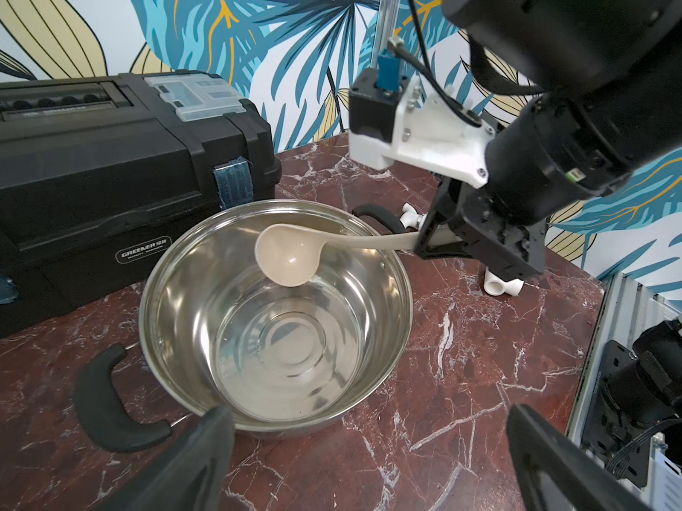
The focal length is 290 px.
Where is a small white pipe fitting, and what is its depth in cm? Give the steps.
Location: (490, 286)
Endpoints: (484, 279), (519, 292)
Apparent span = √((519 - 484)² + (292 - 279)²) = 37 px
Actual span ≈ 6.3 cm
Depth = focal length × actual span / apparent span = 290 × 6.3 / 37 = 49.4 cm
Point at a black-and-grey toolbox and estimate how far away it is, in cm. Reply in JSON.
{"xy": [95, 162], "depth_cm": 28.4}
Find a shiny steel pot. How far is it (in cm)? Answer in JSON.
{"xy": [254, 346], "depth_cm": 36.7}
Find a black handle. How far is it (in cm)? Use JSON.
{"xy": [115, 431], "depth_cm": 18.5}
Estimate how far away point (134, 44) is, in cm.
42.3
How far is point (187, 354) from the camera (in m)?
0.290
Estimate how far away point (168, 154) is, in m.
0.322
